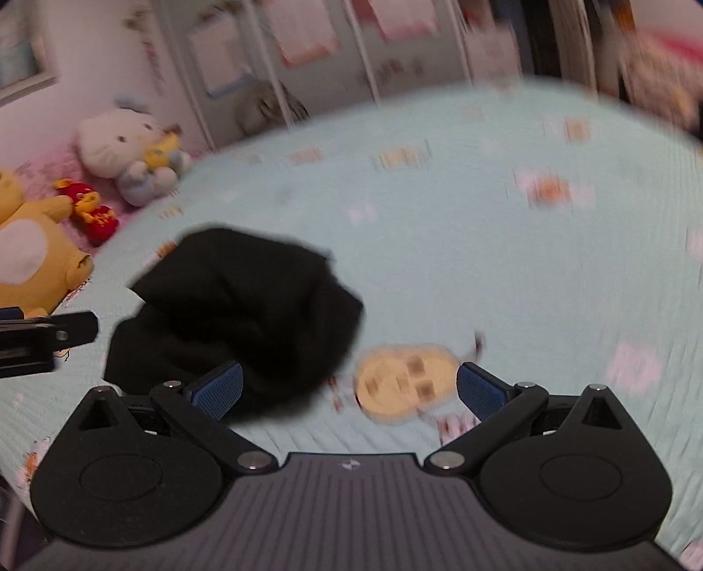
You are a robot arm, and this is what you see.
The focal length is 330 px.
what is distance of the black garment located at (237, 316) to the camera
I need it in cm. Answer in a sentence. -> The camera is 26.5cm from the black garment located at (237, 316).
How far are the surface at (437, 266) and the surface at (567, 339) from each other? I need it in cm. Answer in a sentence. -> I get 17.3cm.
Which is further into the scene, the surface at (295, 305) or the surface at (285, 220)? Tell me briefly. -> The surface at (285, 220).
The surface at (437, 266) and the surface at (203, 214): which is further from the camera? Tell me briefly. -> The surface at (203, 214).
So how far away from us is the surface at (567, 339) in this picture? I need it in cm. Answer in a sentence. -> It's about 24.7cm away.
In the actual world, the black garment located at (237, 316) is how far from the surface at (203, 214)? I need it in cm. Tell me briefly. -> Somewhere around 63.1cm.
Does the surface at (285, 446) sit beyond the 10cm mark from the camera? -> yes
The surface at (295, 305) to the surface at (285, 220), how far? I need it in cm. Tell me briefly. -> Around 35.6cm.
